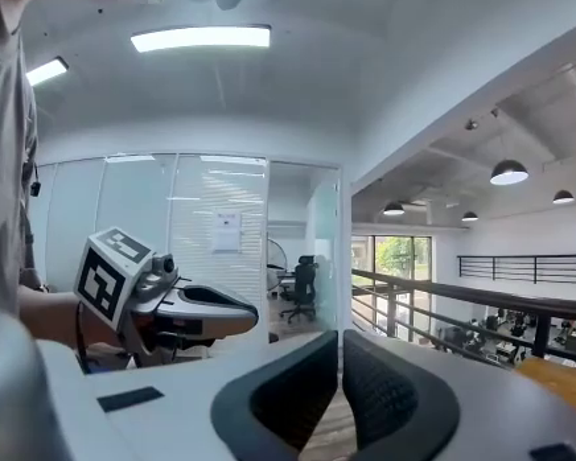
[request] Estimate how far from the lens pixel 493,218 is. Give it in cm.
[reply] I'd say 418.0 cm.
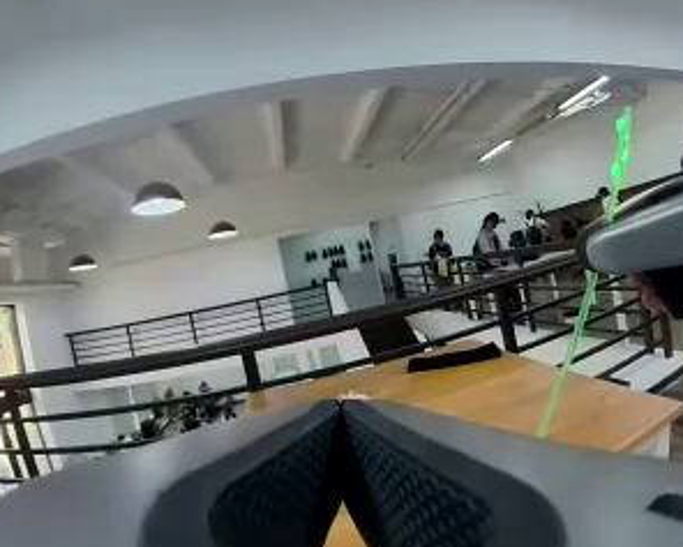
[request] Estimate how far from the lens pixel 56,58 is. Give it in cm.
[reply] I'd say 133.7 cm.
